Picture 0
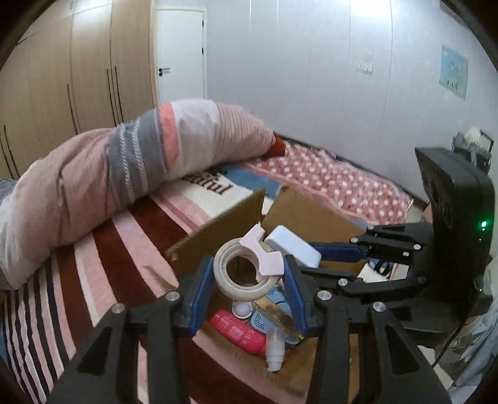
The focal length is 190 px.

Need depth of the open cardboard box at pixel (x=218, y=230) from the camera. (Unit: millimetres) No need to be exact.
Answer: 185 mm.
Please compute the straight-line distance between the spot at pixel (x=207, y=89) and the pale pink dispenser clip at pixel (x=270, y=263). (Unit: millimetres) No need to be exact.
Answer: 3094 mm.
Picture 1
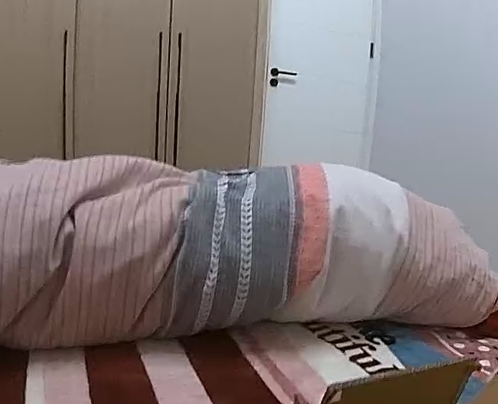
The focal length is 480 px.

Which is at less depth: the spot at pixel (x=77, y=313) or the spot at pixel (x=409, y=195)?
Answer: The spot at pixel (x=77, y=313).
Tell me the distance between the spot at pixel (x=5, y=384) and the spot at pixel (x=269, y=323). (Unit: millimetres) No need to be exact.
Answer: 390 mm.
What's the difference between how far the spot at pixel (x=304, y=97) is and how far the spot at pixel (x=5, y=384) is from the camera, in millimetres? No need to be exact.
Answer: 2421 mm.
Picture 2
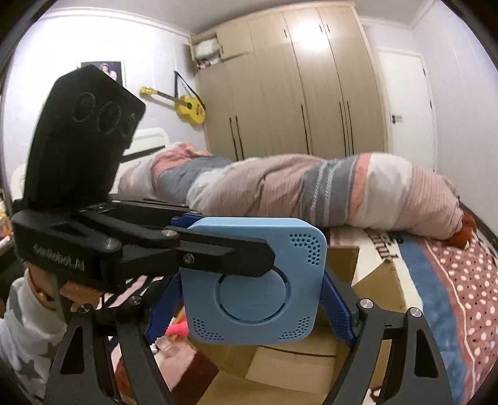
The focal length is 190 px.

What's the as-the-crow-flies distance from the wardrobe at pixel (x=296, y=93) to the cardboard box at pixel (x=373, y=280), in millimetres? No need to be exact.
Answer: 2061 mm.
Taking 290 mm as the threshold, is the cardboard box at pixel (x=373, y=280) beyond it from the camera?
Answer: No.
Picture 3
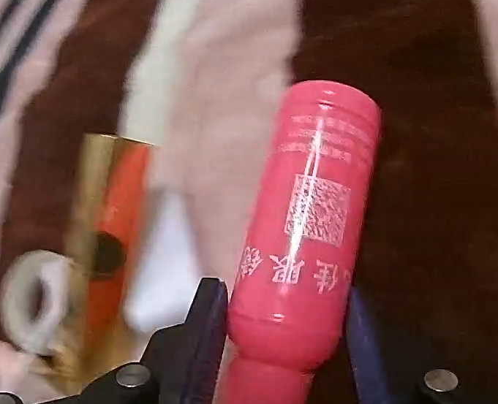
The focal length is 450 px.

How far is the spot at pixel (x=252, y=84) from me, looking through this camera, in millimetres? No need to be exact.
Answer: 173 mm.
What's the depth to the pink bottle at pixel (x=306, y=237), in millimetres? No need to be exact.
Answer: 112 mm.
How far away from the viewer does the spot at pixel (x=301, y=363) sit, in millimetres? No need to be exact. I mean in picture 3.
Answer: 108 mm.
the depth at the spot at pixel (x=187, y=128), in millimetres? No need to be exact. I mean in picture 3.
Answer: 179 mm.
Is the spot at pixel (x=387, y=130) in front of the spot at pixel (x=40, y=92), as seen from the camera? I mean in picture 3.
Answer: Yes.
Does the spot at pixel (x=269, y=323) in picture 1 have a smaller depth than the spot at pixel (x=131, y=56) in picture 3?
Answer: No.
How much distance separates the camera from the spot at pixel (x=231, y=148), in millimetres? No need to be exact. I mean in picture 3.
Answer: 167 mm.
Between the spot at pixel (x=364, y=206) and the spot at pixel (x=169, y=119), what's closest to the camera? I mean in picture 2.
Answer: The spot at pixel (x=364, y=206).
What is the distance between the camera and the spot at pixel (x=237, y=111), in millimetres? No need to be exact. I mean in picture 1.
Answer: 2225 mm.
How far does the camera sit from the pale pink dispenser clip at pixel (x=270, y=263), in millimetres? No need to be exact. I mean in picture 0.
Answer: 115 mm.
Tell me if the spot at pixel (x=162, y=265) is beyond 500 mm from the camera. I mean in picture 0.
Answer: No.
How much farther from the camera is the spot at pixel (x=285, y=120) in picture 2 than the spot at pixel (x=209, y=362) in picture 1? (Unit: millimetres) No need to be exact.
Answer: 1308 mm.
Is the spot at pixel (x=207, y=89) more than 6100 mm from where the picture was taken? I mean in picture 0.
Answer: No.
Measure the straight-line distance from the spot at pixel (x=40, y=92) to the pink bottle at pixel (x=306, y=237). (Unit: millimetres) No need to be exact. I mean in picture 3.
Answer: 195 mm.
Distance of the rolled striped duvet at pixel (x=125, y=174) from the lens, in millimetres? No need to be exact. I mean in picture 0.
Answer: 380 mm.
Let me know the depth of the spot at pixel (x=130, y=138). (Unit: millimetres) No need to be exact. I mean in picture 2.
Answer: 125 mm.
